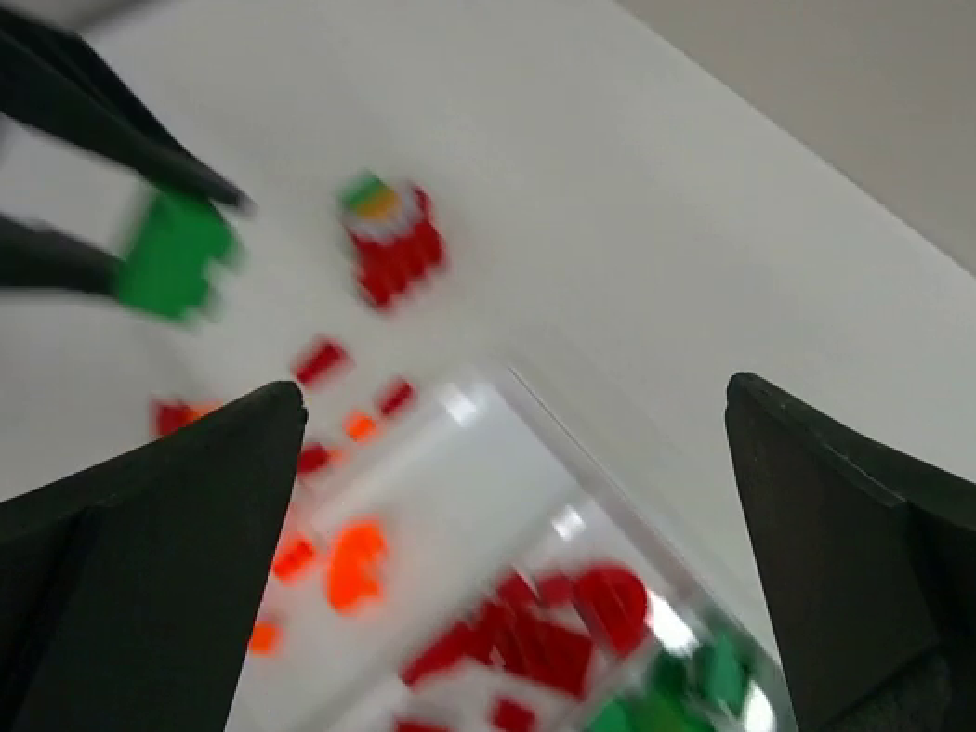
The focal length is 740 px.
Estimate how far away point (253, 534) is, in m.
0.123
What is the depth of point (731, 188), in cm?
56.7
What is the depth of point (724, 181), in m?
0.569
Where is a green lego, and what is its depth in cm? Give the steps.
Position in the image: (183, 236)
Edge pixels: (156, 314), (204, 201)
Size in the image = sqrt((204 - 156)^2 + (314 - 201)^2) = 123 px
Physical size ≈ 3.4 cm
Depth = focal length * physical size / size in the image = 740 * 3.4 / 123 = 20.5 cm
